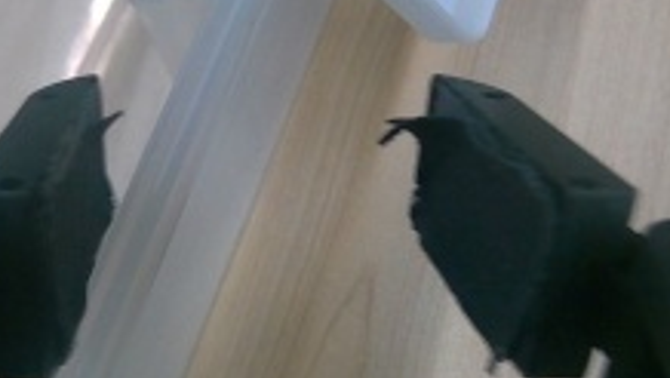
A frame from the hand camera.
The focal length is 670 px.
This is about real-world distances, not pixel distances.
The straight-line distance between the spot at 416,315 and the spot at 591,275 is 4.2 inches.
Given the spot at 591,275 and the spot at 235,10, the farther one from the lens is the spot at 235,10.
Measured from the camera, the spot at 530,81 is 8.0 inches away.
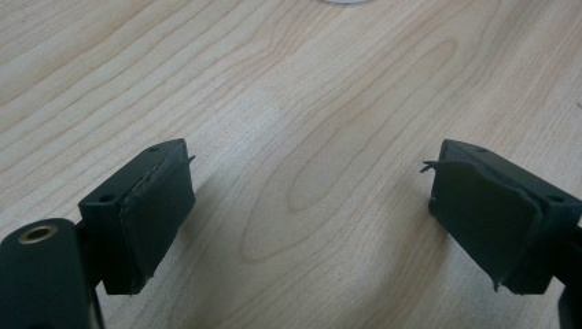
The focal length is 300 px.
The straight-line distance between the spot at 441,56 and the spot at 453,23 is 0.9 inches.
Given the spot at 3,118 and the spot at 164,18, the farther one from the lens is the spot at 164,18.
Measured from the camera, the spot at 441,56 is 5.0 inches away.
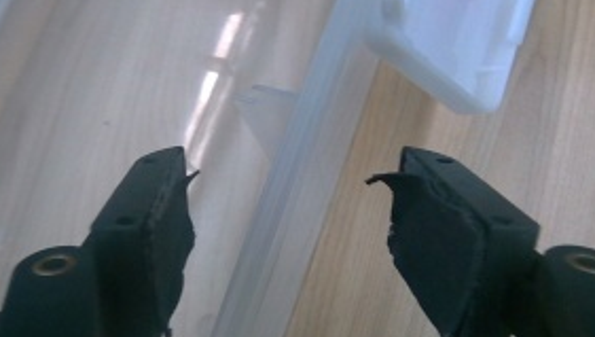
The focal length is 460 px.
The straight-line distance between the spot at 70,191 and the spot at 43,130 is 1.6 inches.
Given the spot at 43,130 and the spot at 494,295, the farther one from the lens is the spot at 43,130.
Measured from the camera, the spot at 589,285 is 2.8 inches away.
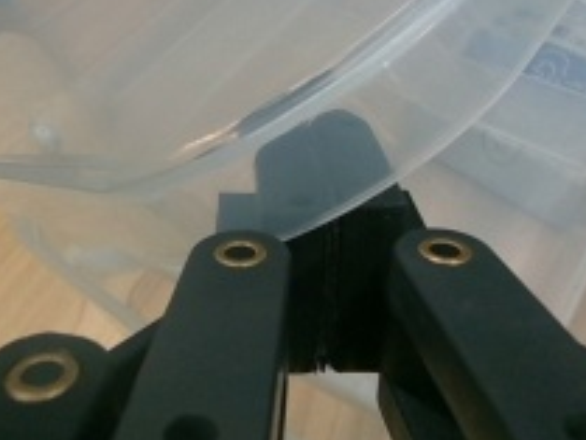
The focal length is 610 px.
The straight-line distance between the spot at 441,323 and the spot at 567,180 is 9.7 inches.
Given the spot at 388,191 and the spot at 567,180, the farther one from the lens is the spot at 567,180.
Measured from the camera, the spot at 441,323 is 2.6 inches away.
